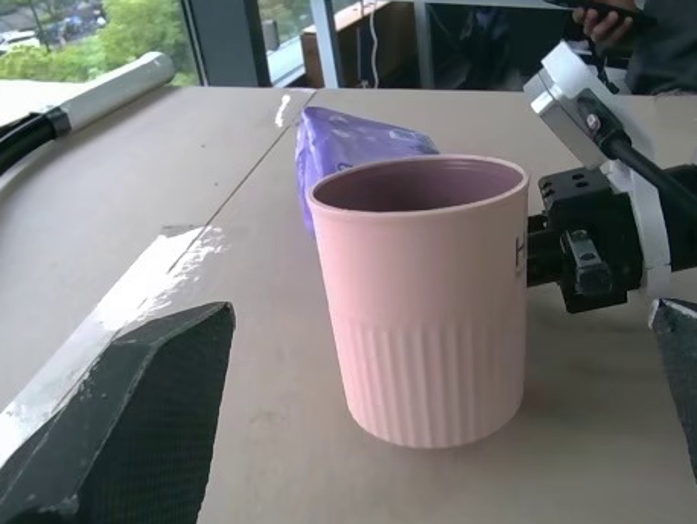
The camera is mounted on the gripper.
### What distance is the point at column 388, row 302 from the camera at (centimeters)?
That's 20.7 centimeters.

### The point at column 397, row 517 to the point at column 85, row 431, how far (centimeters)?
Roughly 17.8 centimeters in a straight line.

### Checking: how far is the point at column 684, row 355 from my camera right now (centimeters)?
About 8.9 centimeters from the camera.

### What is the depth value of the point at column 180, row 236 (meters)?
Its depth is about 0.400 meters.

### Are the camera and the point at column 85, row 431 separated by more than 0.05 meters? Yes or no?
Yes.

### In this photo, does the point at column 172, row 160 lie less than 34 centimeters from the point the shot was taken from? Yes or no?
No.

